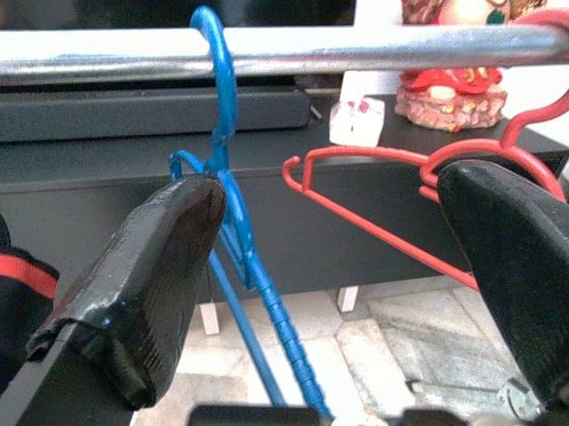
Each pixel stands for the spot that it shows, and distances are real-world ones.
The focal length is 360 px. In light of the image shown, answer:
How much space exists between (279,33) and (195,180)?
0.093m

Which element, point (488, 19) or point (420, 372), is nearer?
point (488, 19)

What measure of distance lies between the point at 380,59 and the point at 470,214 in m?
0.097

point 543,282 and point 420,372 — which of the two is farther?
point 420,372

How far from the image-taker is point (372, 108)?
74.5 centimetres

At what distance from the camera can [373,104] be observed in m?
0.768

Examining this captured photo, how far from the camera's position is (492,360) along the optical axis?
3.118 feet

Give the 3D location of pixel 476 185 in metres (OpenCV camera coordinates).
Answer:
(0.047, -0.006, 0.086)

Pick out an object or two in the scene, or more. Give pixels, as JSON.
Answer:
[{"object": "blue hanger", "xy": [233, 231]}]

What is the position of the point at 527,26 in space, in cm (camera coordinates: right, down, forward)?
(11.9, -8.9, 17.3)

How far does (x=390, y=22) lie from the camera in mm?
907

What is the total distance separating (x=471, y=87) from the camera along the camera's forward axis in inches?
31.15

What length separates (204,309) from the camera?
967mm

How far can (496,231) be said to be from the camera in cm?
7.8

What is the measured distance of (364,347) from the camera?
0.982 m

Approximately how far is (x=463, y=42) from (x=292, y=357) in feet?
0.512

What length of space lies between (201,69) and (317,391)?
0.425 ft

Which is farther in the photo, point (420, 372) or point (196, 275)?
point (420, 372)
